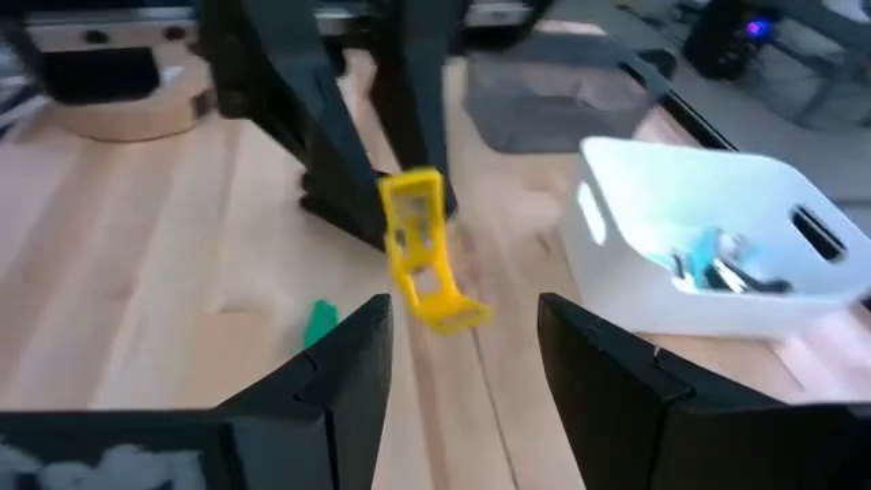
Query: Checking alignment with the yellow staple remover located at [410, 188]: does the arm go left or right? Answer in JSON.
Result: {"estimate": "left"}
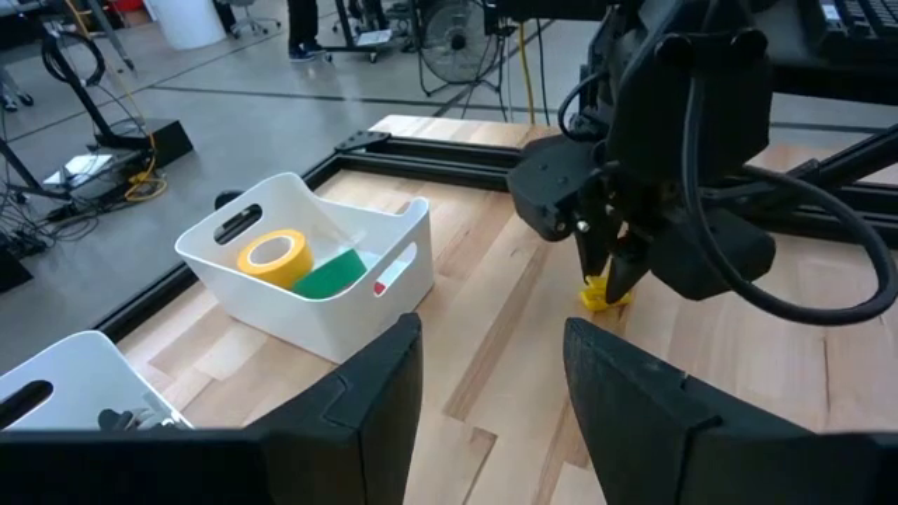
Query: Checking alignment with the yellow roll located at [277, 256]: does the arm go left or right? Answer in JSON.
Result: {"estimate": "left"}
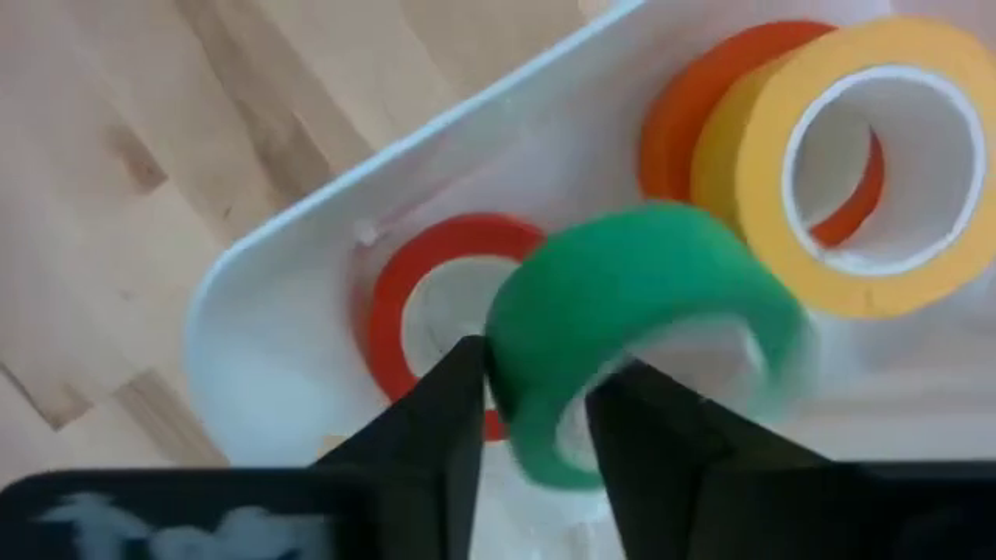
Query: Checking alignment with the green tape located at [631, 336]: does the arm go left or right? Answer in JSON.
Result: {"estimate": "right"}
